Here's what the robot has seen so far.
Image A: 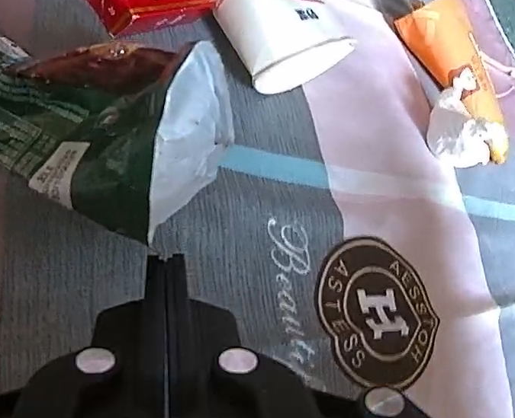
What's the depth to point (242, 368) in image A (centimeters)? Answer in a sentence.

That's 8.2 centimetres.

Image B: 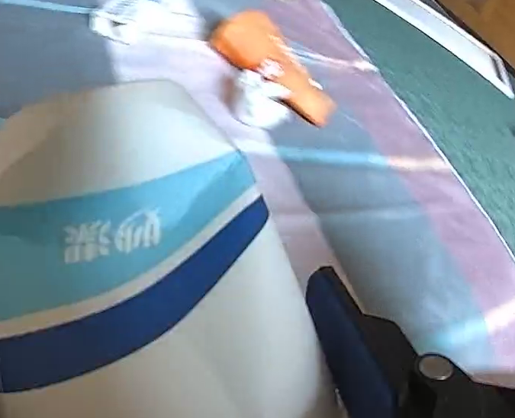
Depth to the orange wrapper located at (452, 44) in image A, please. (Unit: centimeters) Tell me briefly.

About 34.1 centimetres from the camera.

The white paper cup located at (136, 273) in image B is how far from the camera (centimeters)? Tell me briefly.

Somewhere near 8.2 centimetres.

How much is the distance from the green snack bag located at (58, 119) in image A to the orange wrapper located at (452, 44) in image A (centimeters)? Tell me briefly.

approx 33.3 centimetres

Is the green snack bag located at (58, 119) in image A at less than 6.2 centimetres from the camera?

no

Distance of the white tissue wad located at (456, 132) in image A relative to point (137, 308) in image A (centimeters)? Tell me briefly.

About 26.7 centimetres, straight-line.

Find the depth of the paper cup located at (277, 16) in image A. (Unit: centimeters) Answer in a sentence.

The camera is 22.0 centimetres from the paper cup located at (277, 16) in image A.

